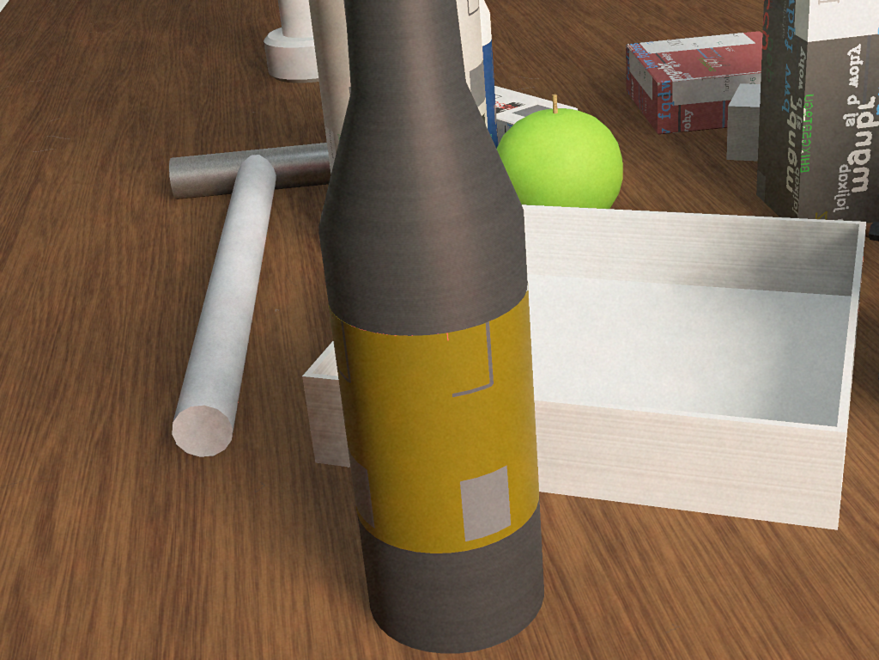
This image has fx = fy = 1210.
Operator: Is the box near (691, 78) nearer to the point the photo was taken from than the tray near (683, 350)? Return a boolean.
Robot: false
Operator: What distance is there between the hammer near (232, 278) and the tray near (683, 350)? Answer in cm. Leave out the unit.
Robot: 22.5
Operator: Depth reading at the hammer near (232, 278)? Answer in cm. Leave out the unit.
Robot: 60.7
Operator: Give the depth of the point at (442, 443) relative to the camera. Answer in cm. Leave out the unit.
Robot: 35.3
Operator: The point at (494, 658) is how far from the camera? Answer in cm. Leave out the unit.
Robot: 38.6
